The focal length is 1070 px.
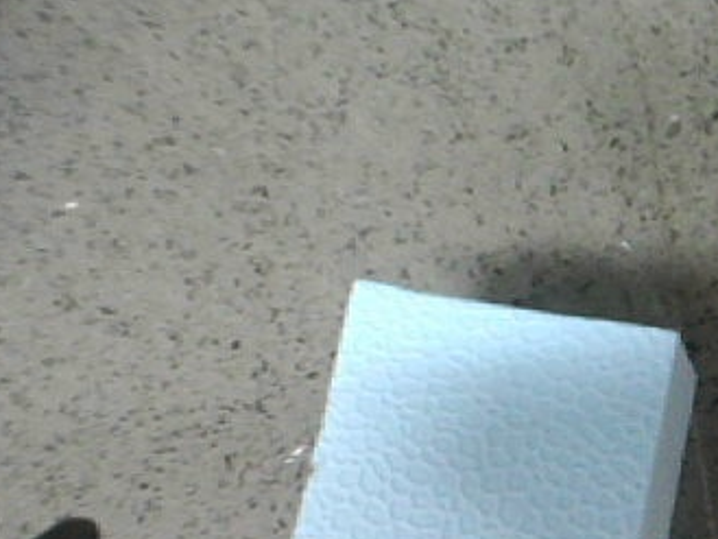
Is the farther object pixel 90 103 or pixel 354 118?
pixel 90 103

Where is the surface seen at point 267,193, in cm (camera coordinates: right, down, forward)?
(-2.3, -1.9, 27.9)

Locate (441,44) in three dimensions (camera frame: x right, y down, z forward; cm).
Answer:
(2.1, -5.7, 27.2)

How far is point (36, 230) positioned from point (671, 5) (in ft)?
0.575

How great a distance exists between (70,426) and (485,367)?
5.40 inches

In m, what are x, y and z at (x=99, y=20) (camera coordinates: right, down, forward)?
(-0.071, -0.069, 0.309)

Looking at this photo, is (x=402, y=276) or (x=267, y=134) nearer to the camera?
(x=402, y=276)

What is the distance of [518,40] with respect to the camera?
266mm

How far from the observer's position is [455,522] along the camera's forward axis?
0.182 m

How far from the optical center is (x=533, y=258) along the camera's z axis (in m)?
0.251

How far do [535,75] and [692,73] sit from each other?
38 mm

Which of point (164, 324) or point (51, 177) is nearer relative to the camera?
point (164, 324)

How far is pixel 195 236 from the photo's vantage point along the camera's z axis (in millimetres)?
283

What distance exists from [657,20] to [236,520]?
15.7 centimetres

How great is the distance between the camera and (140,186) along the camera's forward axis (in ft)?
0.959

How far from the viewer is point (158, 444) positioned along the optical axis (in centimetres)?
27.3

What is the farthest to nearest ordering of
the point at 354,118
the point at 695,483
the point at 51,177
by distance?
the point at 51,177, the point at 354,118, the point at 695,483

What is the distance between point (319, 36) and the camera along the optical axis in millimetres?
285

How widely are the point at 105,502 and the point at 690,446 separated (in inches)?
5.65

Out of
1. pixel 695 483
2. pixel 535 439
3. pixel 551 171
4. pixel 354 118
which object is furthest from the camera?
pixel 354 118

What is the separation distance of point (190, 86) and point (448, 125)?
2.89 inches

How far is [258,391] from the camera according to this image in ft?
0.876

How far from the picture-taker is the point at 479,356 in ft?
0.614
